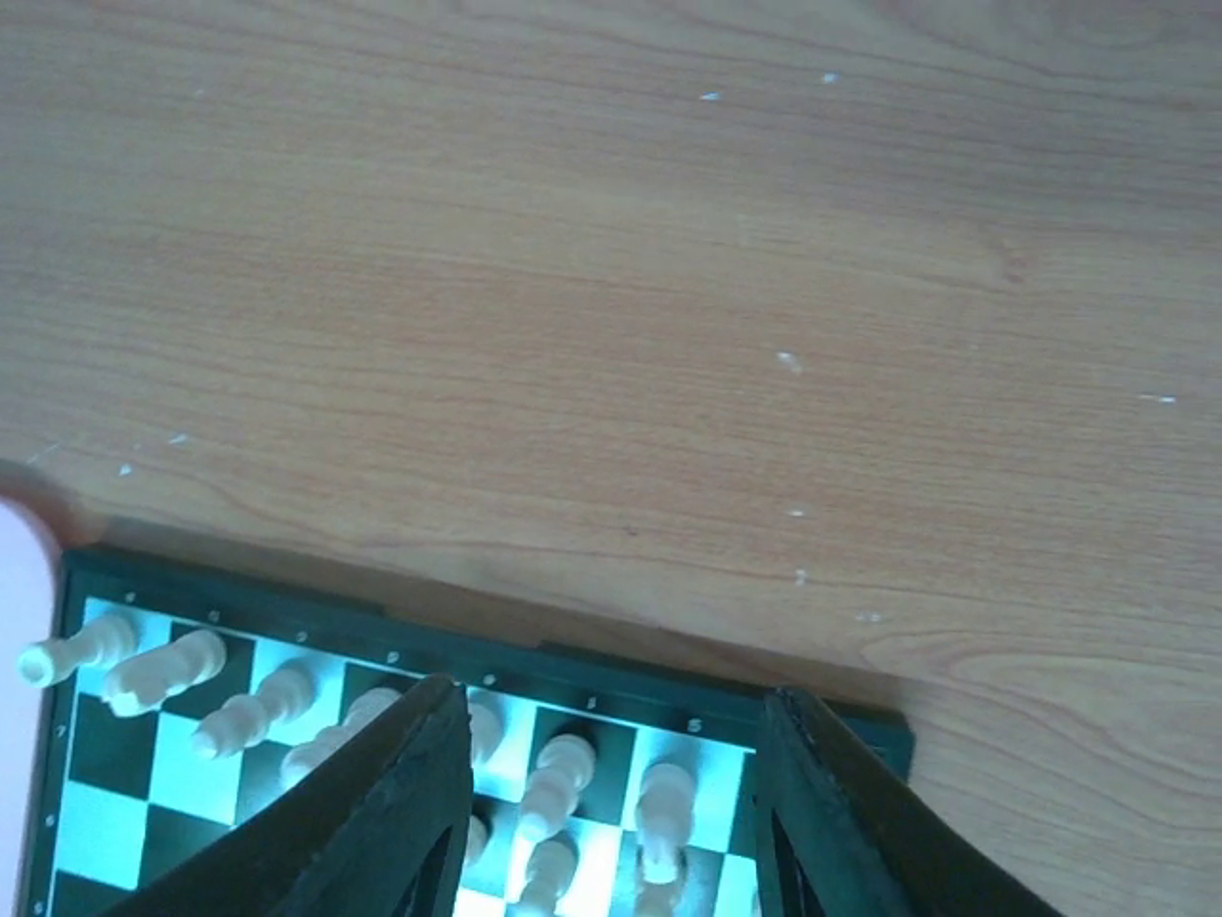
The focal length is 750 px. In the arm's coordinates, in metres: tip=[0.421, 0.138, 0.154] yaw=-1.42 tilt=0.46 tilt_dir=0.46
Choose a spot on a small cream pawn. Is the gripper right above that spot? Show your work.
Small cream pawn: pixel (104, 640)
Spot straight below the gripper: (690, 560)
Gap right in the image ≈ -0.185 m
Gap up in the image ≈ -0.028 m
Image right, in the arm's axes = (cos(yaw), sin(yaw)) = (cos(-1.42), sin(-1.42)) = (0.150, -0.989)
Image up, in the arm's axes = (-sin(yaw), cos(yaw)) = (0.989, 0.150)
Move = gap right × image right + gap up × image up = -0.185 × (0.150, -0.989) + (-0.028) × (0.989, 0.150) = (-0.055, 0.179) m
Goal = tip + move = (0.421, 0.138) + (-0.055, 0.179) = (0.366, 0.317) m
Distance to move = √((-0.055)² + 0.179²) = 0.187 m
Lined up (within 0.02 m)? 0.187 ≥ 0.02, so no
